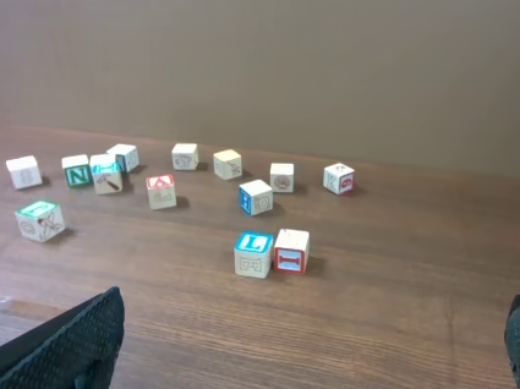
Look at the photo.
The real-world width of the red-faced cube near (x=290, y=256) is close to 0.031m.
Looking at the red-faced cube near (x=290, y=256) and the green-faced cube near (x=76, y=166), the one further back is the green-faced cube.
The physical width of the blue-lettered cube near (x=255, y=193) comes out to 0.038m.
